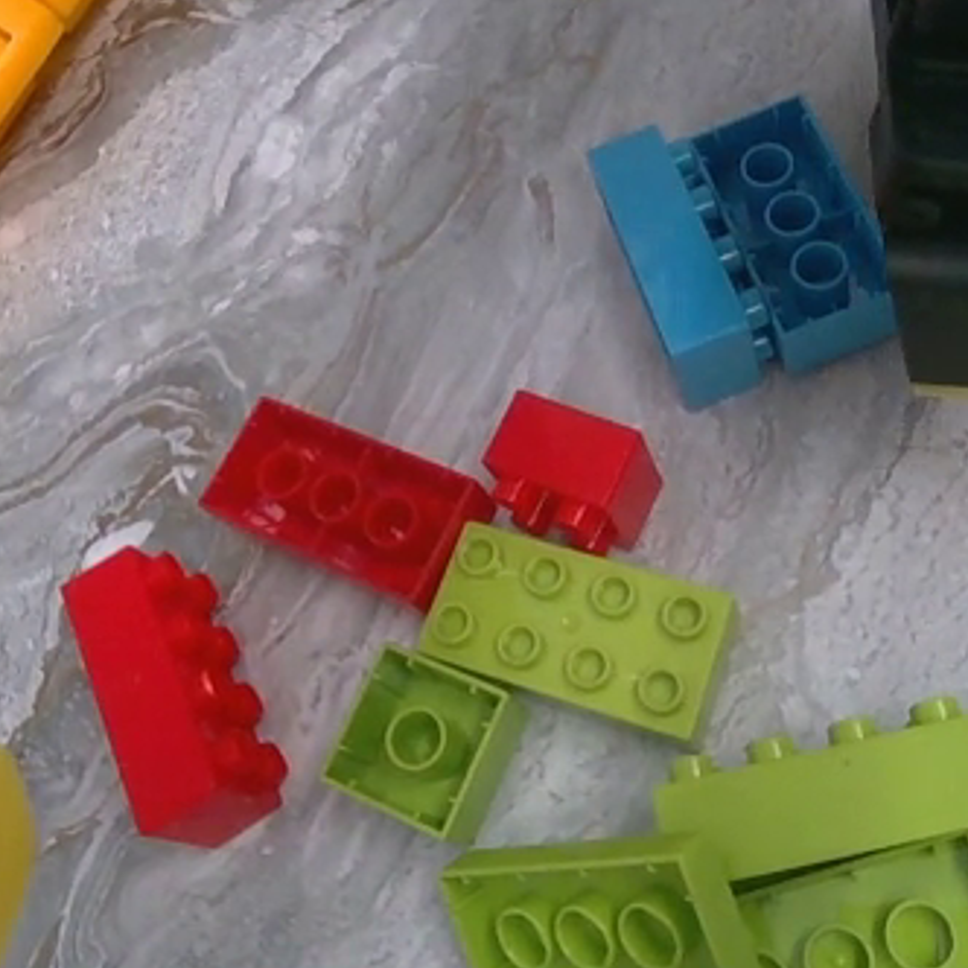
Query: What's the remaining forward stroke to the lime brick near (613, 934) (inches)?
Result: Moving straight along its axis, the tool tip reaches the level of the lime brick near (613, 934) after 2.9in.
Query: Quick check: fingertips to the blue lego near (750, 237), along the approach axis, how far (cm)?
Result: The forward offset of the blue lego near (750, 237) from the gripper's fingertips along the tool axis is 19.8cm.
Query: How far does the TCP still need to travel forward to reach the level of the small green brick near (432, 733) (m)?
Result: Measured along the approach axis, the fingertips are short of the small green brick near (432, 733) by 0.123m.
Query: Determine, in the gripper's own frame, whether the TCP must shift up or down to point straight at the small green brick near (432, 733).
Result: For pointing at the small green brick near (432, 733), the required vertical shift in gripper coordinates is down.
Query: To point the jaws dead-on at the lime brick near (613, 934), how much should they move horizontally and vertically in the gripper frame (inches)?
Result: To line the gripper up with the lime brick near (613, 934) in its own frame, it should move 0.2in to the right and 4.2in down.
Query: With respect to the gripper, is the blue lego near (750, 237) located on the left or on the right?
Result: From the hand's current position, the blue lego near (750, 237) is to the right.
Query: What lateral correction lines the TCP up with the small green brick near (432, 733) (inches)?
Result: The side-to-side move that centers the gripper on the small green brick near (432, 733) is 1.3in to the left.
